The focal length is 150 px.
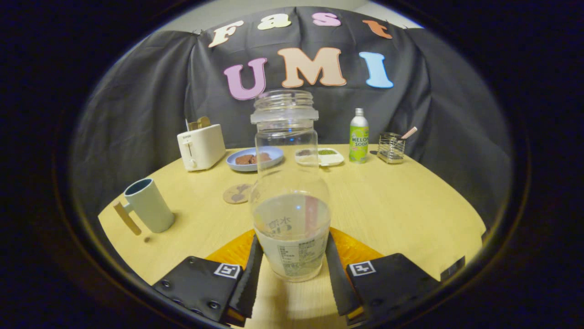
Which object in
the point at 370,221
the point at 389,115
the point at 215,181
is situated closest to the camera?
the point at 370,221

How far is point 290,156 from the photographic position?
3.38 inches

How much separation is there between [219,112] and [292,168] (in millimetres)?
974

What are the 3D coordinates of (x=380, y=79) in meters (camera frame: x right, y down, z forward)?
(0.460, -0.559, 0.550)

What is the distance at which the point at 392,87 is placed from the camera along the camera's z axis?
1.813 feet

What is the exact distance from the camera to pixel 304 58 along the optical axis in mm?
578

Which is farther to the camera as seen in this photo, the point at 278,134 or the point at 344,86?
the point at 344,86

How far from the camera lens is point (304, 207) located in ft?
0.292

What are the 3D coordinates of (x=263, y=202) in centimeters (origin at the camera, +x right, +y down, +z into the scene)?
(-2.0, 2.3, 9.1)

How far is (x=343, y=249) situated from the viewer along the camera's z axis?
0.315ft

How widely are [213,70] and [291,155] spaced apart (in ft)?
3.591

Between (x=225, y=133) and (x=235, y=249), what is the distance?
95.2 centimetres

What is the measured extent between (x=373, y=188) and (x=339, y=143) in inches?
20.82

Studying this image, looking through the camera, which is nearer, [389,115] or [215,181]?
[215,181]

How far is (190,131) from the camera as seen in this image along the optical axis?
43.2 centimetres

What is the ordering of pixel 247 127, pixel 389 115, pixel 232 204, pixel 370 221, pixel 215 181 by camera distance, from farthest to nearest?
pixel 247 127 → pixel 389 115 → pixel 215 181 → pixel 232 204 → pixel 370 221

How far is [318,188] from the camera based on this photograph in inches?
3.77

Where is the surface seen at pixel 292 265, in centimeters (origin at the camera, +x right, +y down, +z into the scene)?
(-0.2, 9.3, 10.2)

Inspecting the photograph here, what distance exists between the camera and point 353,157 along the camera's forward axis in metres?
0.444

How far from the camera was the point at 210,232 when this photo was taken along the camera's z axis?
201mm

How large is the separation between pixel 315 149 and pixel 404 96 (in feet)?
2.835

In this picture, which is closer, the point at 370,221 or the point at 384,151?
the point at 370,221

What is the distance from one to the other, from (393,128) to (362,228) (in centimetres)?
72.6
